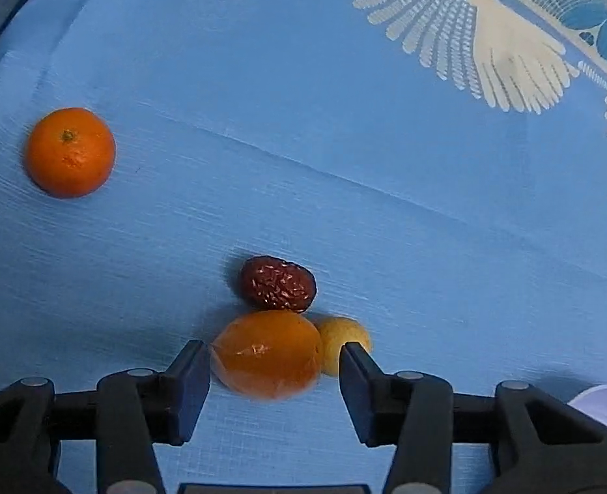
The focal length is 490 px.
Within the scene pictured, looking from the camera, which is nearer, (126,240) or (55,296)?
(55,296)

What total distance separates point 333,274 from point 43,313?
0.134 meters

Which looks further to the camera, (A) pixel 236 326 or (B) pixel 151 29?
(B) pixel 151 29

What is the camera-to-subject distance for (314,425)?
202mm

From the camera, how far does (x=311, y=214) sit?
242 mm

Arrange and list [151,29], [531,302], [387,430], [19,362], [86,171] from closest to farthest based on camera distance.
[387,430], [19,362], [86,171], [151,29], [531,302]

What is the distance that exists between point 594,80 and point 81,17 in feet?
1.558

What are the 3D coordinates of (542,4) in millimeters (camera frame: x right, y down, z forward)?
(236, -233, 389)

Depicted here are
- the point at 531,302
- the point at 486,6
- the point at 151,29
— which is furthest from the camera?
the point at 486,6

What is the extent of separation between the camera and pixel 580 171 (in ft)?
1.177

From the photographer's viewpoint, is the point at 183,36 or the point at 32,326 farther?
the point at 183,36

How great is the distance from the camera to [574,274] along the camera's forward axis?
0.310 meters

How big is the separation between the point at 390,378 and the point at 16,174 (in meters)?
0.174

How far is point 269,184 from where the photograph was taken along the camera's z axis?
0.784 feet

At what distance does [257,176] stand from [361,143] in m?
0.071

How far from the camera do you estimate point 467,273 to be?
0.270 meters

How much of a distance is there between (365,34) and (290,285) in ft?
0.667

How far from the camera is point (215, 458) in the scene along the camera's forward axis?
179mm

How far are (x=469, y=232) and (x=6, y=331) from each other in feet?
0.821

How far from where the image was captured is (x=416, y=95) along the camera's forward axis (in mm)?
309

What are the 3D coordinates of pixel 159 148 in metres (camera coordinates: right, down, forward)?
(-0.069, -0.047, 0.221)

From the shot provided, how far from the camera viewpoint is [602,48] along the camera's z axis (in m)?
0.418

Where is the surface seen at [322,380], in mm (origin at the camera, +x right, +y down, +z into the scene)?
(9, 59, 211)
